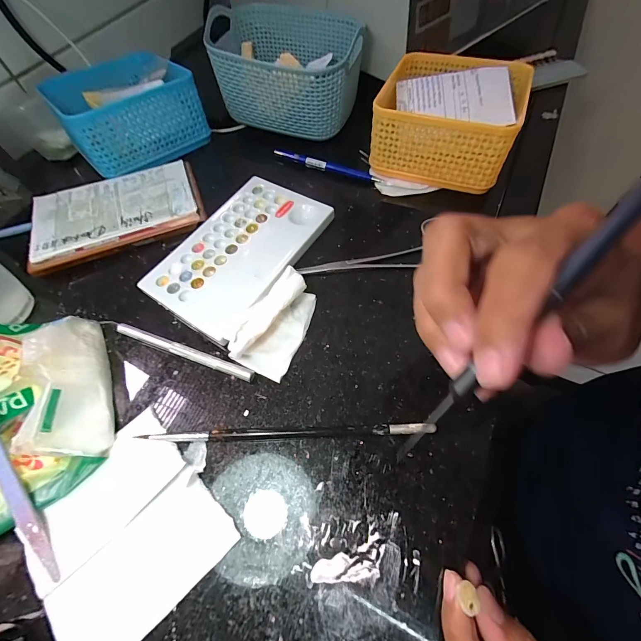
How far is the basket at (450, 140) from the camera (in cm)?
32.4
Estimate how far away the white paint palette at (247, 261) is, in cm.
27.2
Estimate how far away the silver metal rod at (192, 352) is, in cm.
23.1
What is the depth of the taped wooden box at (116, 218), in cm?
30.5
